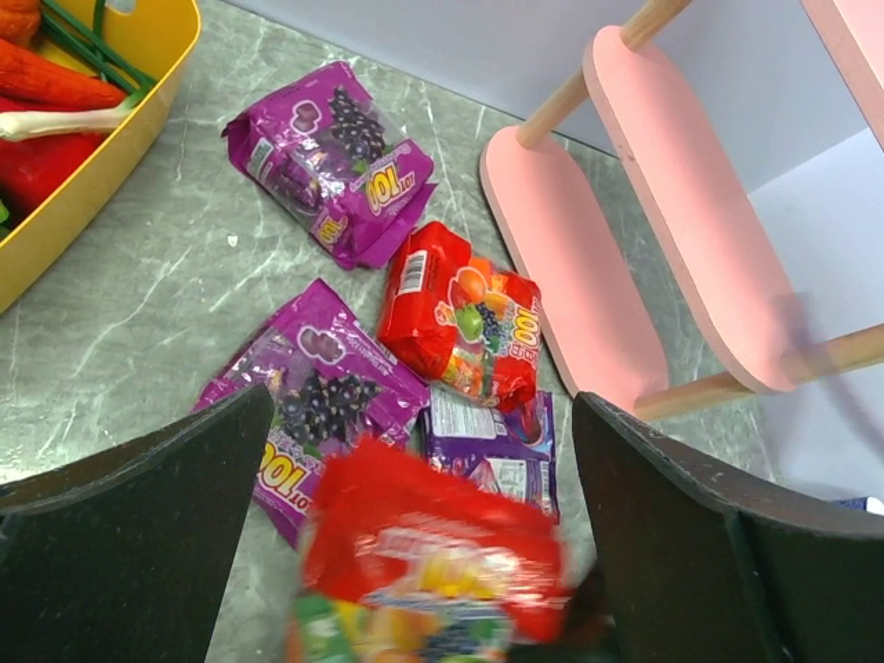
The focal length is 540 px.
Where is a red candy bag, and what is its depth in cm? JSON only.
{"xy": [459, 316], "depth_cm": 48.5}
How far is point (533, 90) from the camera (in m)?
0.702
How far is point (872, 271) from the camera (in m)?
0.753
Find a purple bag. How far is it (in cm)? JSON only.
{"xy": [314, 141], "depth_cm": 45.0}
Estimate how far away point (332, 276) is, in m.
0.497
